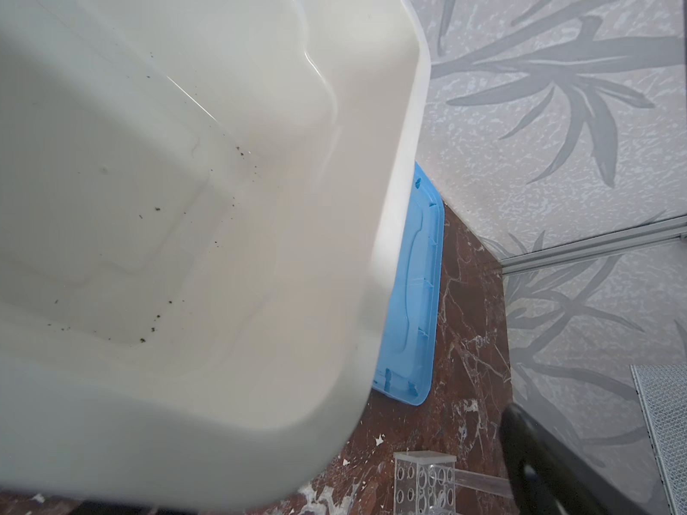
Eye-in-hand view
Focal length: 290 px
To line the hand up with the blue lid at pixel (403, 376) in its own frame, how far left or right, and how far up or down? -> 6.0 cm to the right, 19.3 cm down
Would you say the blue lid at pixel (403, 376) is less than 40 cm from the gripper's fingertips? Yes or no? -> yes
